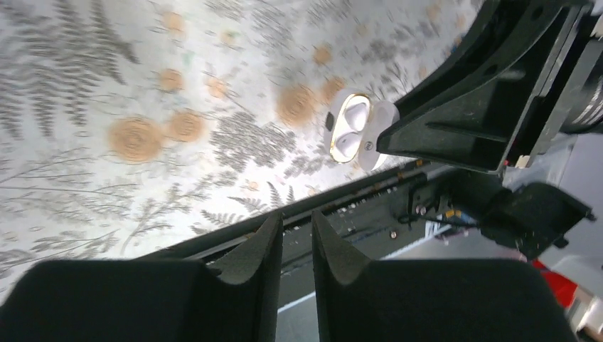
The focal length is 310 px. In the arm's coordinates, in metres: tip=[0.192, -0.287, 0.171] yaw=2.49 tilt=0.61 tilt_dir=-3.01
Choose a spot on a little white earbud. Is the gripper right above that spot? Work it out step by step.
Little white earbud: pixel (348, 142)
Where the gripper would land: (222, 125)
Error right in the picture ≈ 0.070 m
Error up in the picture ≈ 0.006 m, after correcting for the viewing angle (in raw pixels, the point is below the landing spot)
Picture right, in the arm's axes = (cos(yaw), sin(yaw)) = (cos(2.49), sin(2.49)) = (-0.795, 0.606)
Picture up, in the arm's axes = (-sin(yaw), cos(yaw)) = (-0.606, -0.795)
Move = error right × picture right + error up × picture up = 0.070 × (-0.795, 0.606) + 0.006 × (-0.606, -0.795) = (-0.059, 0.038) m
Target = tip + move = (0.192, -0.287) + (-0.059, 0.038) = (0.133, -0.249) m
Distance to move = √((-0.059)² + 0.038²) = 0.070 m
Lined up (within 0.02 m)? 0.070 ≥ 0.02, so no
